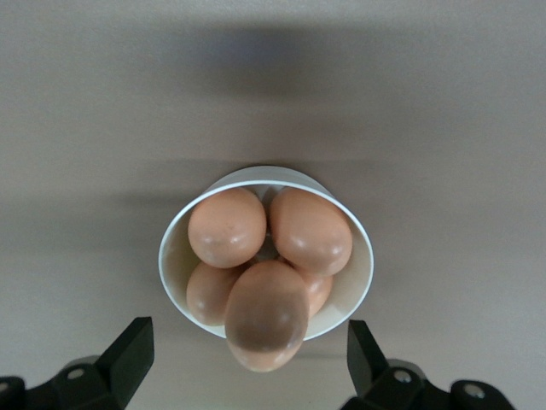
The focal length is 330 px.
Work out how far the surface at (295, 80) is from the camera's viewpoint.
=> 7 inches, roughly.
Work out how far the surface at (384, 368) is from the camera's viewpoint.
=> 4 inches, roughly.
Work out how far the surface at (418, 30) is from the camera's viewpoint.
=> 6 inches, roughly.
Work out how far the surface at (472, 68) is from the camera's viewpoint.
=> 7 inches, roughly.
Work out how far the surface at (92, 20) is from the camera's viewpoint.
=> 6 inches, roughly.
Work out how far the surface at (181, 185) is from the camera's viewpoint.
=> 8 inches, roughly.
